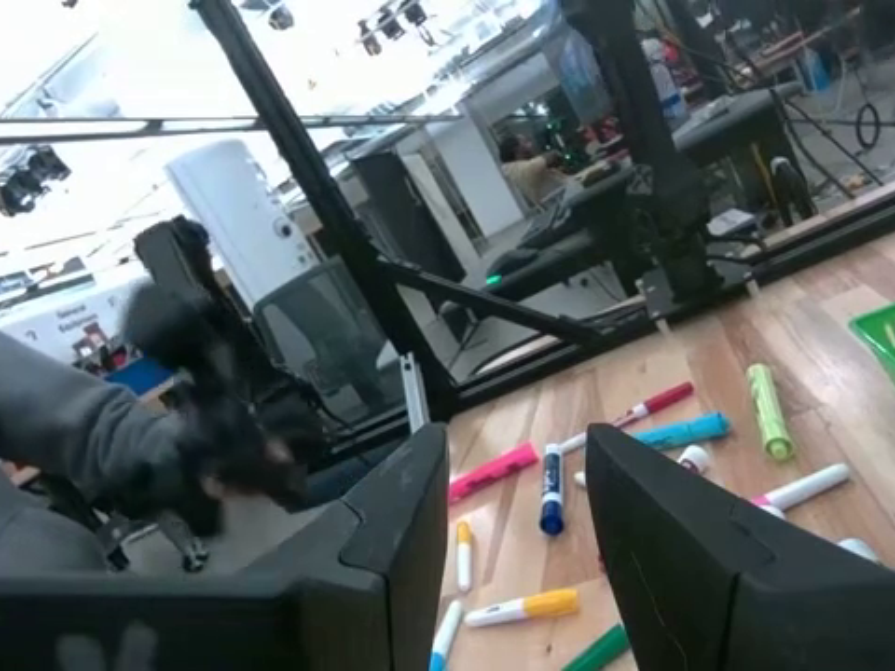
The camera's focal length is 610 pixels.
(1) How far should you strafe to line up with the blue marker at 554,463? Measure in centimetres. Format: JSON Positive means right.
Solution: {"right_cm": 7.2}
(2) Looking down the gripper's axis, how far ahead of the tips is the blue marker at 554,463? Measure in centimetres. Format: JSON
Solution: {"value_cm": 36.5}
